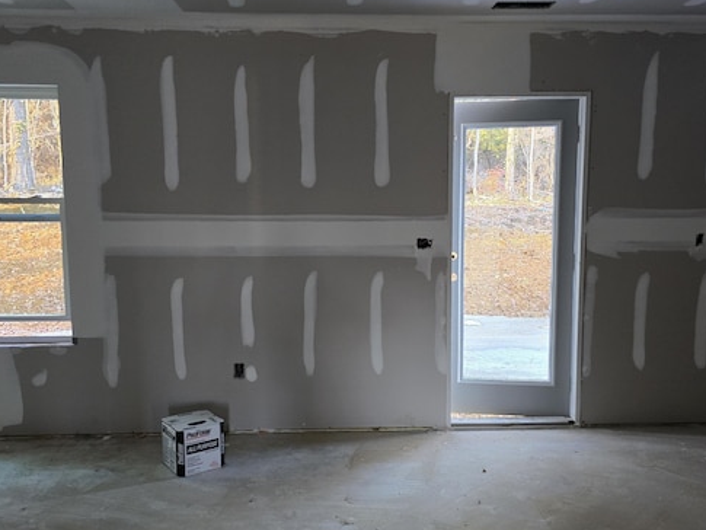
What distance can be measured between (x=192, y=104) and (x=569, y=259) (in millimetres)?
2573

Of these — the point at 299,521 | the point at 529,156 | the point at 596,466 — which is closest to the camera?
the point at 299,521

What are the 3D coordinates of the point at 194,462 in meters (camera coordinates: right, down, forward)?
(-0.87, 1.08, 3.34)

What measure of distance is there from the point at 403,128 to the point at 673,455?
249 centimetres

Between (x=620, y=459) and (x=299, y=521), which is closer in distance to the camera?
(x=299, y=521)

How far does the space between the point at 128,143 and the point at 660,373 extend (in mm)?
3671

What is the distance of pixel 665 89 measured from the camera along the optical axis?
155 inches

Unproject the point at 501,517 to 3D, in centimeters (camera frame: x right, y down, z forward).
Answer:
(70, 119, 289)

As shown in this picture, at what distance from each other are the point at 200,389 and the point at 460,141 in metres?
2.31

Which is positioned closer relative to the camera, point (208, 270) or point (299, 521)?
point (299, 521)

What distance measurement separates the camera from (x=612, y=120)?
392 centimetres

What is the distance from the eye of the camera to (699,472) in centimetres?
336

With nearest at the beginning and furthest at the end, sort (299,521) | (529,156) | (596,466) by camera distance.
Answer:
(299,521)
(596,466)
(529,156)

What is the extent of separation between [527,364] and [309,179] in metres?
1.95

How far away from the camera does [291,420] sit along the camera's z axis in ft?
13.0

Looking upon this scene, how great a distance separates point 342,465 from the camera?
346cm

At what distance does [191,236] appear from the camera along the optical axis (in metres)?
3.84

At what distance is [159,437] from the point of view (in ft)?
12.7

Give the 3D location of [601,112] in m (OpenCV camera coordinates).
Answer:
(1.54, -0.94, 3.92)

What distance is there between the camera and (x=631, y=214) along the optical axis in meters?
3.97

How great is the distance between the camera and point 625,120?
12.9 feet

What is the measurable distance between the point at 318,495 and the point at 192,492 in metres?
0.64
